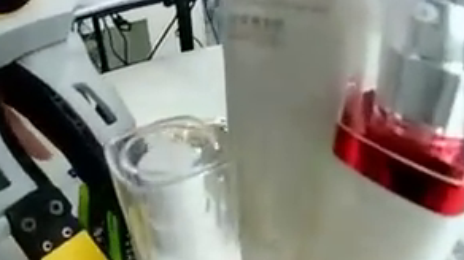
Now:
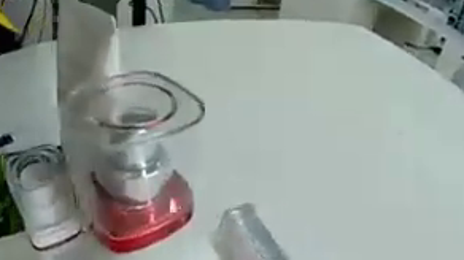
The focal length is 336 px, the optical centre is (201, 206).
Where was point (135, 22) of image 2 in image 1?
[184, 49]
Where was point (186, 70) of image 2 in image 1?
hidden
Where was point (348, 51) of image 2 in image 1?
hidden
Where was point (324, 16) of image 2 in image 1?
hidden
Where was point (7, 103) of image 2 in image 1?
hidden
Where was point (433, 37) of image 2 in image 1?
hidden
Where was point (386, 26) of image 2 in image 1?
hidden
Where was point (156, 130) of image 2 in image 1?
moved
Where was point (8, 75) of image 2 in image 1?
hidden
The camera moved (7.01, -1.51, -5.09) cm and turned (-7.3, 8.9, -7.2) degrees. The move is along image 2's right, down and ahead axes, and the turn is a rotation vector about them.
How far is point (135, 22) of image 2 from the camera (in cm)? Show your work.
Same point in image 1: (184, 49)
Lens distortion: too large to triangulate
Estimated depth ≈ 76.2 cm
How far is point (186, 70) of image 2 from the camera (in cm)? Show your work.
Same point in image 1: hidden, so can't triangulate
Estimated depth ≈ 47.1 cm
